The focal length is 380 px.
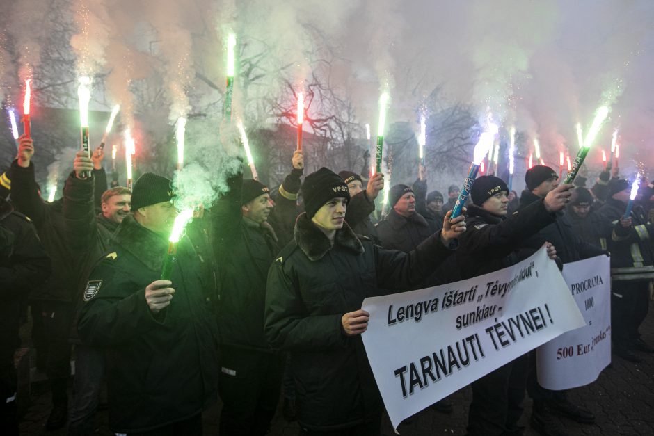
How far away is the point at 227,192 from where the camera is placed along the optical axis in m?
3.25

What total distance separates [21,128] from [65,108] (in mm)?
4867

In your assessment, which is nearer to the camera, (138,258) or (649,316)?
(138,258)

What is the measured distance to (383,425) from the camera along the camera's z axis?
4055 mm

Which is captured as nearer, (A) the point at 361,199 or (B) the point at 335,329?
(B) the point at 335,329

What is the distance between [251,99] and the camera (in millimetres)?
18219

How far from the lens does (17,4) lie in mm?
6906

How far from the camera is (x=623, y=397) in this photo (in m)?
4.58

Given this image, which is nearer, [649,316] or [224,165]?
[224,165]

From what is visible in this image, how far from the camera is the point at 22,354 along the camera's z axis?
130 inches

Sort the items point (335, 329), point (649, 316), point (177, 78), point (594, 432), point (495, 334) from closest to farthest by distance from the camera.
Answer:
point (335, 329) < point (495, 334) < point (594, 432) < point (649, 316) < point (177, 78)

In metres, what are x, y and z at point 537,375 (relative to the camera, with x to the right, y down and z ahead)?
(2.12, 1.59, 3.86)

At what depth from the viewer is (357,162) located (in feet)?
64.5

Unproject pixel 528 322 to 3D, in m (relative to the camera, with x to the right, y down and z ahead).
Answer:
(1.78, 0.92, 3.38)

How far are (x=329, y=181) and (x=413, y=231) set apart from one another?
2.43m

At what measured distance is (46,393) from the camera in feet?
16.2

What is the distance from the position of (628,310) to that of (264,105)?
625 inches

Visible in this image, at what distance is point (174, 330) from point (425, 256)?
5.93 ft

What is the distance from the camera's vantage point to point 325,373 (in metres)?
2.46

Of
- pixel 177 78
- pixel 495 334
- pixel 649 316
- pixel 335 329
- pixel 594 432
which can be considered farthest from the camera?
pixel 177 78

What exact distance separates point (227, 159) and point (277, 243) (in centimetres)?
103

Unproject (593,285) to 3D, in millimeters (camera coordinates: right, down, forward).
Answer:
(2876, 729, 4145)

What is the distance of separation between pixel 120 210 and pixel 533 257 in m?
4.44
